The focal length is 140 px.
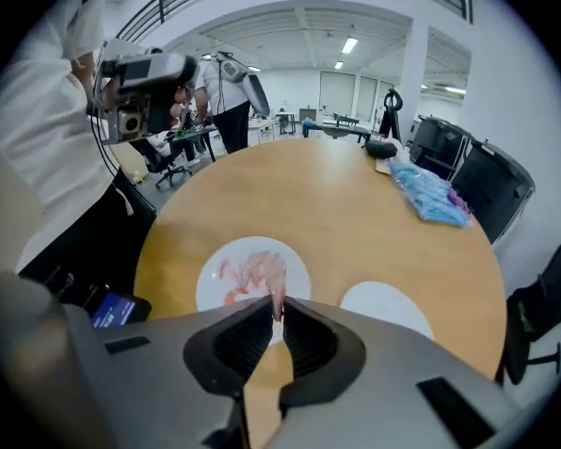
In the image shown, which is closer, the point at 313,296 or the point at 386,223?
the point at 313,296

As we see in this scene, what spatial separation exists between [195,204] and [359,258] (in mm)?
365

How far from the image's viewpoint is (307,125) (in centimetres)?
180.0

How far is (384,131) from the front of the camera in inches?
78.52

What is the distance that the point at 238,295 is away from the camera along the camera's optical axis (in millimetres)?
171

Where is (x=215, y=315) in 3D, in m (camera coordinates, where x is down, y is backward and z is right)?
(0.054, -0.071, -0.039)

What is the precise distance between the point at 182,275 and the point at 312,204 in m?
0.275

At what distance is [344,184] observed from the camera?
13.39 inches

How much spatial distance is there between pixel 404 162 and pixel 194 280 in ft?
2.116

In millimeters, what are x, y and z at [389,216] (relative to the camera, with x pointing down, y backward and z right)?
(-17, -258, 230)

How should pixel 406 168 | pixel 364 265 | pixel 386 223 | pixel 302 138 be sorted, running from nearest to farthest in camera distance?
1. pixel 364 265
2. pixel 386 223
3. pixel 406 168
4. pixel 302 138

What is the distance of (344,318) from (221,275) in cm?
17.1

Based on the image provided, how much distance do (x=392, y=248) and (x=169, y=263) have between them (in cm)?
39.2

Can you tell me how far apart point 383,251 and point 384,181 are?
0.264 metres

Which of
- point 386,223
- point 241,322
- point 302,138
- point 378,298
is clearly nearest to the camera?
point 241,322

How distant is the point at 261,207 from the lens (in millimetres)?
293

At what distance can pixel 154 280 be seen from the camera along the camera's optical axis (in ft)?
0.608

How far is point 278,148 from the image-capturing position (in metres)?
0.542

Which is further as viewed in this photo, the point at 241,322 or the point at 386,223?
the point at 386,223

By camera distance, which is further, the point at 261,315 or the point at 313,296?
the point at 313,296

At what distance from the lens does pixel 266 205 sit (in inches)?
11.65

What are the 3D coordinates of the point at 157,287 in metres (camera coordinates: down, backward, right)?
(0.103, -0.178, -0.202)

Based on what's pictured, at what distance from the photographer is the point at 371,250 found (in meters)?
0.208
